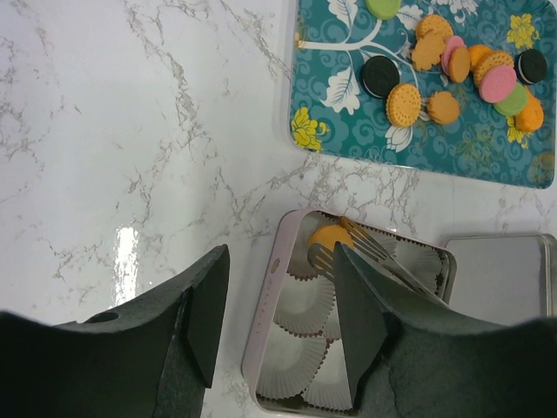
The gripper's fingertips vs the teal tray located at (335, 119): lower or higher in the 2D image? Lower
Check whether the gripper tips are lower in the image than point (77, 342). No
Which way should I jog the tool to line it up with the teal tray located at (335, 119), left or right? Right
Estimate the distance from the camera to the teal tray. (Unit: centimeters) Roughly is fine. About 37 cm
